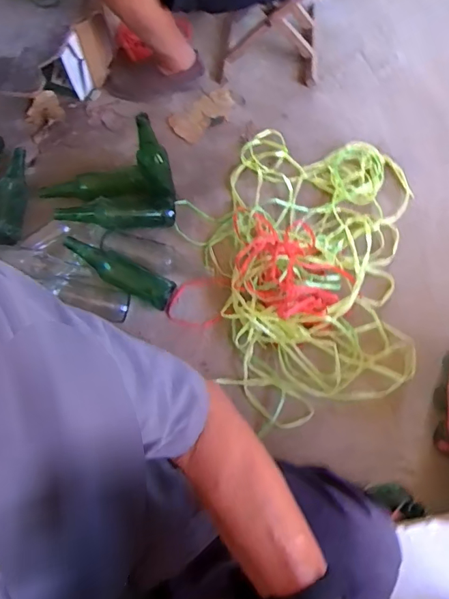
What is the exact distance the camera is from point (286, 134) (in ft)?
3.70

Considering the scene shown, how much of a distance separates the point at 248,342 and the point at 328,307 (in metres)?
0.17

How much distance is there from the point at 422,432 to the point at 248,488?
0.64m

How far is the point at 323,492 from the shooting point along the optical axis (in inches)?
18.18

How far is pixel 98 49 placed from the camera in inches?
46.35

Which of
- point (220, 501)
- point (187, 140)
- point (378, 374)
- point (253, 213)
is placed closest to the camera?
point (220, 501)

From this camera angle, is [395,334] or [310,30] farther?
[310,30]

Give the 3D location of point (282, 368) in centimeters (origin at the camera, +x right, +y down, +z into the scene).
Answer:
(11.5, 13.5, 91.7)

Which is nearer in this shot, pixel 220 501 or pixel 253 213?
pixel 220 501

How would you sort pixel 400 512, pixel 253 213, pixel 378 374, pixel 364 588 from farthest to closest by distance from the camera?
pixel 253 213
pixel 378 374
pixel 400 512
pixel 364 588

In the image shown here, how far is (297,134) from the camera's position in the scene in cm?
113.4

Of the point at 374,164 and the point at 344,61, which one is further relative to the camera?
the point at 344,61

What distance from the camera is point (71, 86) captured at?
1.23 meters

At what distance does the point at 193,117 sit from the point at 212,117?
59 mm

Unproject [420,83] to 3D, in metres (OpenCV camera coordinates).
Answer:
(0.507, -0.558, 1.200)

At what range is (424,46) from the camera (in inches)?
48.76

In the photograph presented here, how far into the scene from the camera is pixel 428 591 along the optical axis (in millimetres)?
555

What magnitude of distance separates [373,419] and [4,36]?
121.1 cm

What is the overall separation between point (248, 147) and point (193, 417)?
930 millimetres

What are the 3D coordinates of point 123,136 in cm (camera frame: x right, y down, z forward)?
(-26.0, -42.0, 119.2)

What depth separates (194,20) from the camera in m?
1.34

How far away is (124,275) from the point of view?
3.129 feet

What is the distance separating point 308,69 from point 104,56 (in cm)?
53.2
